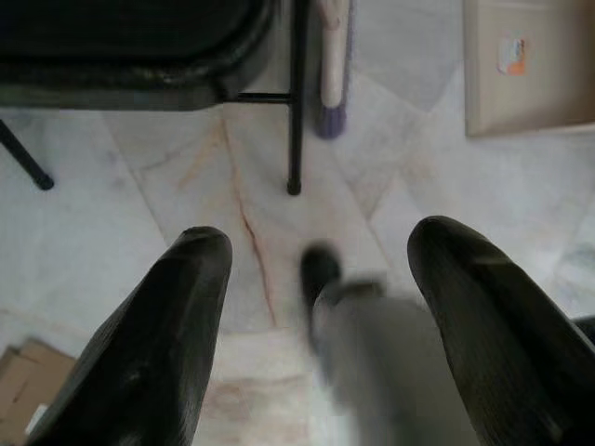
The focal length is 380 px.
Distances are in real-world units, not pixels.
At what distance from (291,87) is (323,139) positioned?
205 mm

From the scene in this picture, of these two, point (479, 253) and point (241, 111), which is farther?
point (241, 111)

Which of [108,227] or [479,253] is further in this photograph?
[108,227]

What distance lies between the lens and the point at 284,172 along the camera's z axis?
0.637m

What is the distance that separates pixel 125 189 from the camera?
62.7cm

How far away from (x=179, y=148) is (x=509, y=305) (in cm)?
63.5

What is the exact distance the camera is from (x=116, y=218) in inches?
24.66

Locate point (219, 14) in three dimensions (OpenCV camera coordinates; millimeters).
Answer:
(-50, -124, 218)

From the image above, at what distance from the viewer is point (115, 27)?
0.696 ft

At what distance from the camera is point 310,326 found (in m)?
0.632

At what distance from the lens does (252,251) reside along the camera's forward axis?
0.633 m

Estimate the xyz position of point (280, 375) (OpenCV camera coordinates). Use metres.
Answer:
(-0.040, 0.252, 0.630)

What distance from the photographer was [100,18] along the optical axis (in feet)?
0.697

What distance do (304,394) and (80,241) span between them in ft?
1.499

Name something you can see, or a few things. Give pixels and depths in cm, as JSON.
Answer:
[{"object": "chair leg", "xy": [294, 111], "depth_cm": 47.6}]

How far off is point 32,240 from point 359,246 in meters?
0.553

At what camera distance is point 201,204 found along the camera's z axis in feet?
2.069
